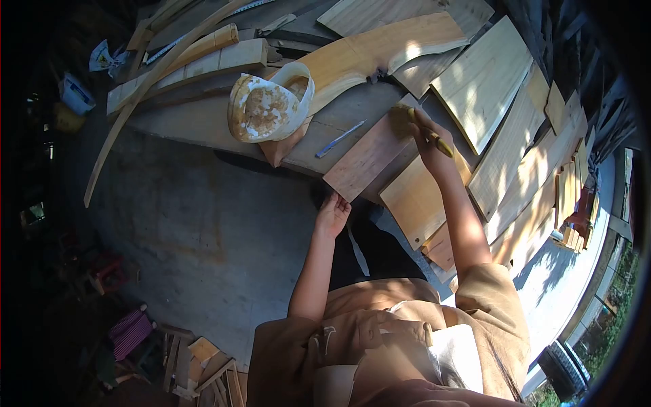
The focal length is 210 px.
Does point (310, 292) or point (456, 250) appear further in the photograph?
point (310, 292)

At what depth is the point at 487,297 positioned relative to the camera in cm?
20.4

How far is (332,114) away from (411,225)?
0.318 metres

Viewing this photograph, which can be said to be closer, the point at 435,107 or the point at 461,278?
the point at 461,278

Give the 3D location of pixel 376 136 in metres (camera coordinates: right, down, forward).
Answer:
(0.105, -0.145, 0.419)

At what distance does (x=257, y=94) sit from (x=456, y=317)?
0.387 meters

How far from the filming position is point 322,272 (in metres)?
0.431

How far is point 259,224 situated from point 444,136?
114.5 cm

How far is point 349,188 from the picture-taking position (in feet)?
1.480

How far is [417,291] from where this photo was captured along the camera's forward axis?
18.48 inches

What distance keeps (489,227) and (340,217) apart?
19.14 inches

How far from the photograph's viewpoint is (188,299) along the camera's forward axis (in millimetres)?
1379

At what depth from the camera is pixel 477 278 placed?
260 mm

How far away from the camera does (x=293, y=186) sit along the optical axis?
3.781 feet

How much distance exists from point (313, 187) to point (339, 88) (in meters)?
0.780

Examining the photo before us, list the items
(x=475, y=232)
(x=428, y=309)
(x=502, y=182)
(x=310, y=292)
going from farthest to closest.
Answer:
1. (x=502, y=182)
2. (x=310, y=292)
3. (x=475, y=232)
4. (x=428, y=309)

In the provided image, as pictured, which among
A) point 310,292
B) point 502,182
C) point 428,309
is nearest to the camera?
point 428,309

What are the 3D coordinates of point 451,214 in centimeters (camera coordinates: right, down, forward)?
(21.9, 1.8, 32.2)

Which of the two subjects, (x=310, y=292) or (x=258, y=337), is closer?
(x=258, y=337)

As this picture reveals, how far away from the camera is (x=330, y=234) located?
0.466m

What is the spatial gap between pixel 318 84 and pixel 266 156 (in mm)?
191

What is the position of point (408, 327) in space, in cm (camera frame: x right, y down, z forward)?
(9.4, 14.4, 20.0)

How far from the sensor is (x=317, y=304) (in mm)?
391
